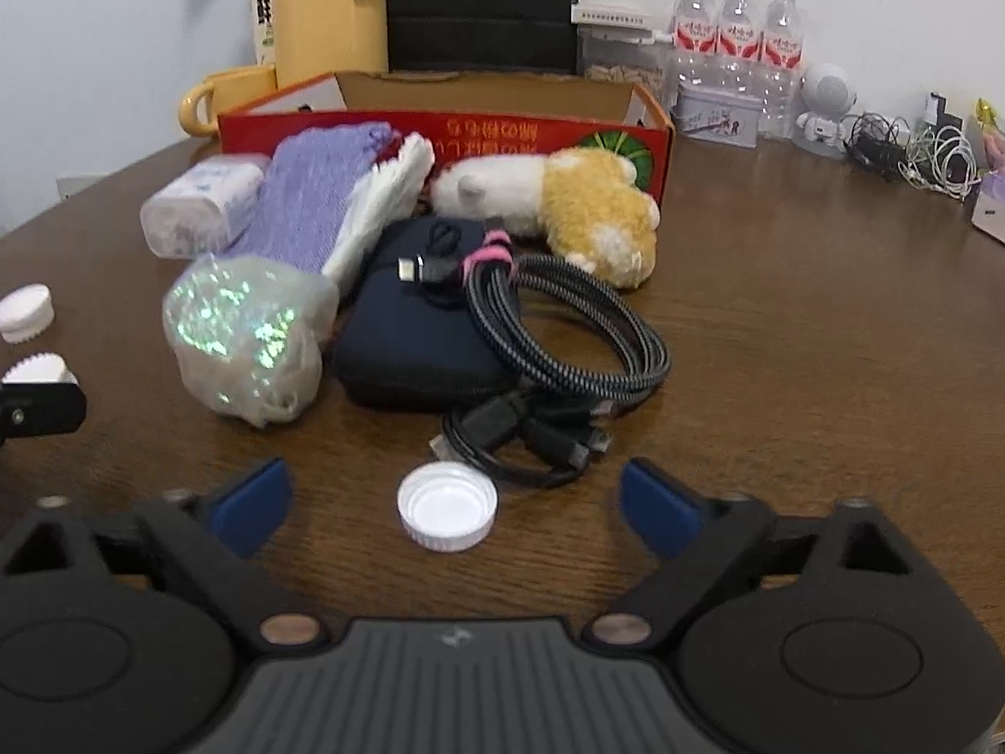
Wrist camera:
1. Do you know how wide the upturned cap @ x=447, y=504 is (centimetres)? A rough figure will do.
3 centimetres
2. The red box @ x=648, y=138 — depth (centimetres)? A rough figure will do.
34 centimetres
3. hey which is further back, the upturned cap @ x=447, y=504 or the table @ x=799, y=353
The table
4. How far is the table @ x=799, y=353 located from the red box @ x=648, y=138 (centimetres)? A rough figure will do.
17 centimetres
